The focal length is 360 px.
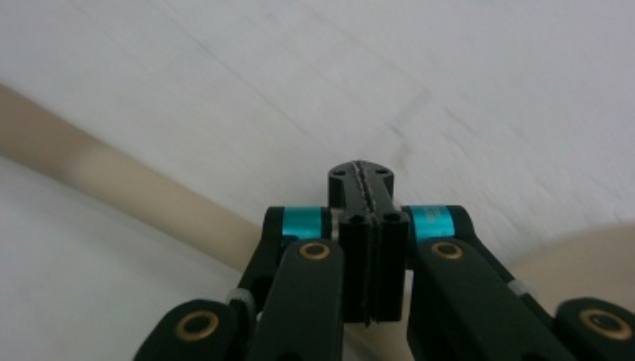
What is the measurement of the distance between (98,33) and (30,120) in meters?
0.046

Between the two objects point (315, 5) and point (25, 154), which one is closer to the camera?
point (25, 154)

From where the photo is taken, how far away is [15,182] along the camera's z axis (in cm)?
11.9

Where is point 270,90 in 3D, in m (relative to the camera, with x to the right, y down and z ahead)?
(-0.018, -0.035, 0.140)

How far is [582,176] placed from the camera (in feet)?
0.416

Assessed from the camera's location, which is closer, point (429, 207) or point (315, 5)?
point (429, 207)

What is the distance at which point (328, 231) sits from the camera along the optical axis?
8.0 cm

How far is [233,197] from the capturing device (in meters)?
0.119

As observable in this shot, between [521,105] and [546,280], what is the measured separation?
7.6cm

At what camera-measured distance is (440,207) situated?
0.081 m

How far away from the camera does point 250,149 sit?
127 mm

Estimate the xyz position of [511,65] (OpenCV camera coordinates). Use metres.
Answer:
(0.082, -0.048, 0.150)

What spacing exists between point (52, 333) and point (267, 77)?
10.8 centimetres

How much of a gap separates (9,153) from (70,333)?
6.9 cm

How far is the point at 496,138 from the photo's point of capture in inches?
5.24

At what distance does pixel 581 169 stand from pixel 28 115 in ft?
0.661

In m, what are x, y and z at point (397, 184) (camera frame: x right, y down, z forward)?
(0.027, 0.001, 0.123)

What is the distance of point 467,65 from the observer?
0.489ft

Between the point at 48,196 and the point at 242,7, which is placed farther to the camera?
the point at 242,7

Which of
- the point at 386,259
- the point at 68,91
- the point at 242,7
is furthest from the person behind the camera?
the point at 242,7

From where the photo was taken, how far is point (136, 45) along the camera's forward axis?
0.148 meters

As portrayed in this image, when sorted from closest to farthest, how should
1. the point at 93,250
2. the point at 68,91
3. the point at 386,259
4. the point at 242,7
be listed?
the point at 386,259 < the point at 93,250 < the point at 68,91 < the point at 242,7

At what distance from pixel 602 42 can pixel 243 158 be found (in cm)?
16.5
